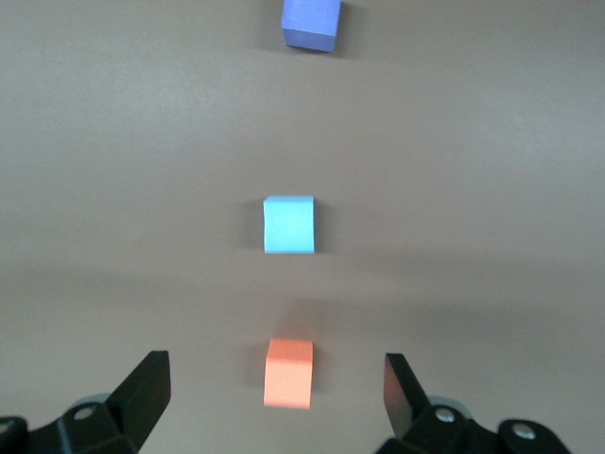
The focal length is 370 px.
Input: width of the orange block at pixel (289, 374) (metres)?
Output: My estimate is 0.061 m.
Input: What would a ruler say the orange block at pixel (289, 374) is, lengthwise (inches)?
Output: 3.5 in or so.
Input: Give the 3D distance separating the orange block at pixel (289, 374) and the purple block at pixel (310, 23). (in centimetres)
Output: Best guess: 41.6 cm.
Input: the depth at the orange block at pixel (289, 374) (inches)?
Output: 18.5 in.
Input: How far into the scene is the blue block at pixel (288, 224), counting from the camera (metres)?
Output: Somewhere near 0.436 m.
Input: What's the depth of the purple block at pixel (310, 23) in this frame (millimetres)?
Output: 389 mm or so.
